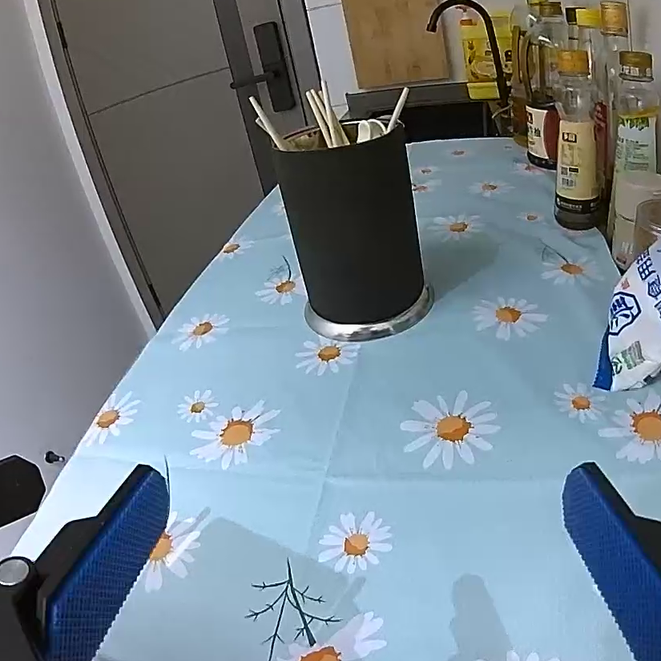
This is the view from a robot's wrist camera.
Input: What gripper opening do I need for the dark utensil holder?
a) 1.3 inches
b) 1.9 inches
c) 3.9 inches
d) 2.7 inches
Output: c) 3.9 inches
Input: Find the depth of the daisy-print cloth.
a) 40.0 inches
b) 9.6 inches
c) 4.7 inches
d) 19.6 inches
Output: b) 9.6 inches
